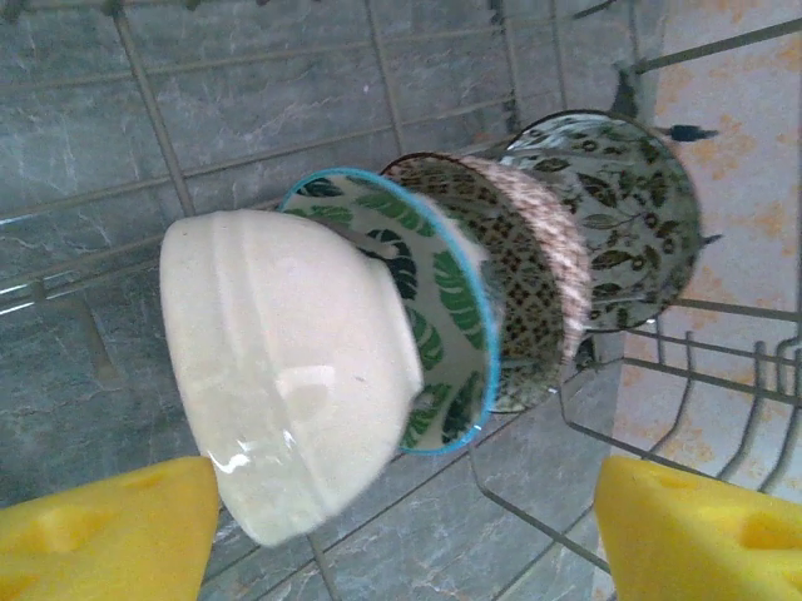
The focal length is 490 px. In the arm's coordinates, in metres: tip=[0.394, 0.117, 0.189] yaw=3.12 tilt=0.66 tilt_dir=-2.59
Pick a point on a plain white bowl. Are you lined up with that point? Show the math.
Plain white bowl: pixel (293, 353)
Going straight down, the gripper lands at: (317, 412)
Offset right in the image ≈ -0.005 m
Offset up in the image ≈ 0.016 m
Image right, in the arm's axes = (cos(yaw), sin(yaw)) = (cos(3.12), sin(3.12)) = (-1.000, 0.022)
Image up, in the arm's axes = (-sin(yaw), cos(yaw)) = (-0.022, -1.000)
Move = offset right * image right + offset up * image up = -0.005 * (-1.000, 0.022) + 0.016 * (-0.022, -1.000) = (0.005, -0.016) m
Goal = tip + move = (0.394, 0.117) + (0.005, -0.016) = (0.399, 0.101) m
Length of the move = sqrt(0.005^2 + (-0.016)^2) = 0.017 m
Lined up (within 0.02 m)? 0.017 < 0.02, so yes
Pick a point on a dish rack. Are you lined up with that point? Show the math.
Dish rack: pixel (43, 287)
Going straight down, the gripper lands at: (317, 412)
Offset right in the image ≈ -0.067 m
Offset up in the image ≈ 0.027 m
Image right, in the arm's axes = (cos(yaw), sin(yaw)) = (cos(3.12), sin(3.12)) = (-1.000, 0.022)
Image up, in the arm's axes = (-sin(yaw), cos(yaw)) = (-0.022, -1.000)
Move = offset right * image right + offset up * image up = -0.067 * (-1.000, 0.022) + 0.027 * (-0.022, -1.000) = (0.066, -0.028) m
Goal = tip + move = (0.394, 0.117) + (0.066, -0.028) = (0.460, 0.089) m
Length of the move = sqrt(0.066^2 + (-0.028)^2) = 0.072 m
Lined up (within 0.02 m)? 0.072 >= 0.02, so no
